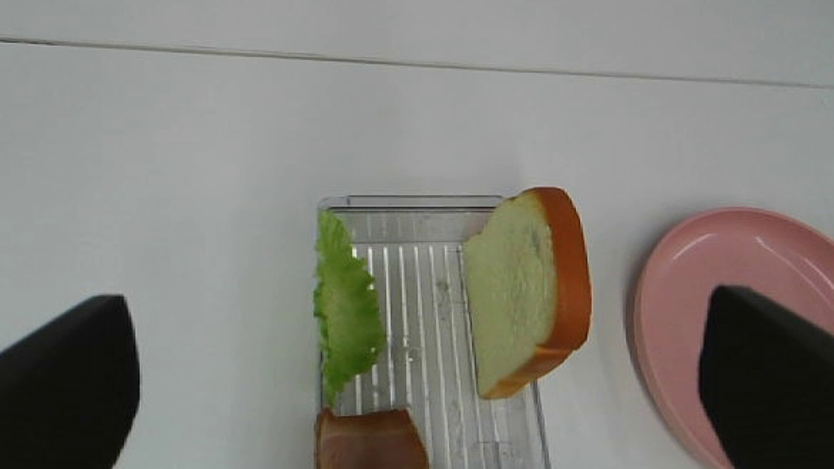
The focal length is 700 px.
- Please tell me how far I should go up or down in the end effector's frame to center on the bacon strip @ (369, 454). Measure in millimetres.
- 255 mm down.
- distance gripper fingertips→the tray @ (486, 449) (millimetres)?
- Roughly 371 mm.
- What depth does the camera see the bacon strip @ (369, 454) at (millimetres)?
- Roughly 436 mm.
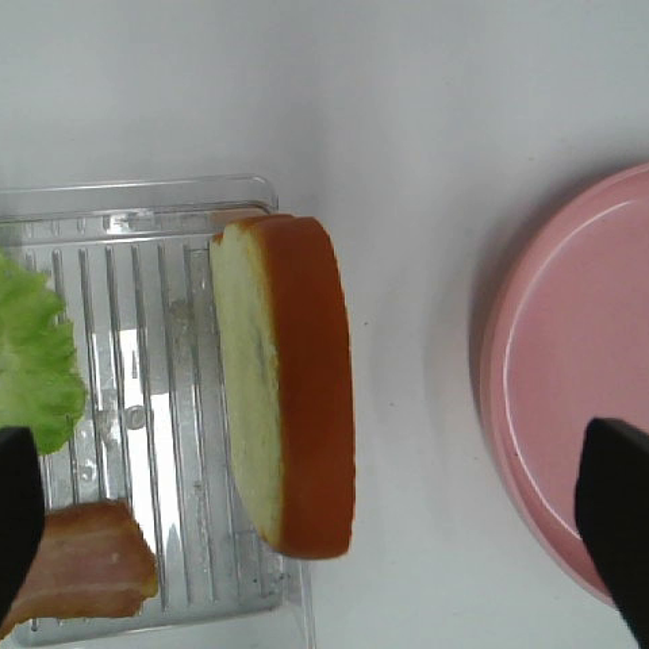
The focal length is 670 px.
- Please tell me how far I should go up or down in the end effector's frame to center on the bacon strip @ (93, 564). Measure in millimetres.
- 137 mm down.
- distance gripper fingertips→the glossy pink plate @ (617, 321) (millimetres)?
- Roughly 248 mm.
- What depth does the camera see the tray @ (121, 249) at (millimetres)?
- Roughly 296 mm.
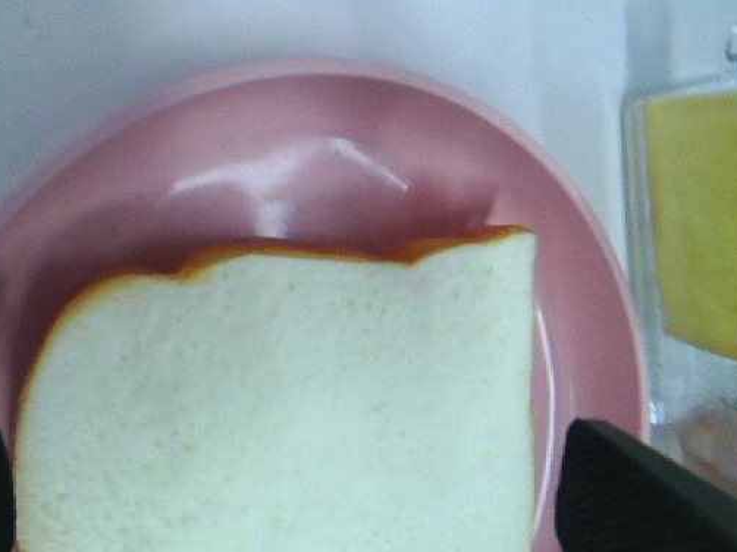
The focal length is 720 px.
- Please tell me how far I should go up or down in the end effector's frame to center on the glossy pink plate @ (344, 154). Measure in millimetres.
- 38 mm up.
- What depth does the camera see the glossy pink plate @ (344, 154) at (millimetres)?
- Roughly 186 mm.
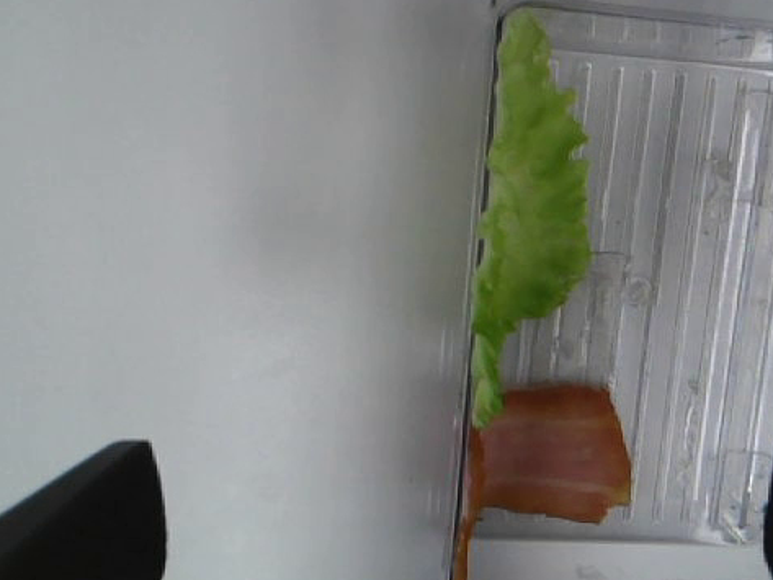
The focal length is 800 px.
- What depth does the camera see the bacon strip @ (549, 456) at (millimetres)?
- Roughly 286 mm.
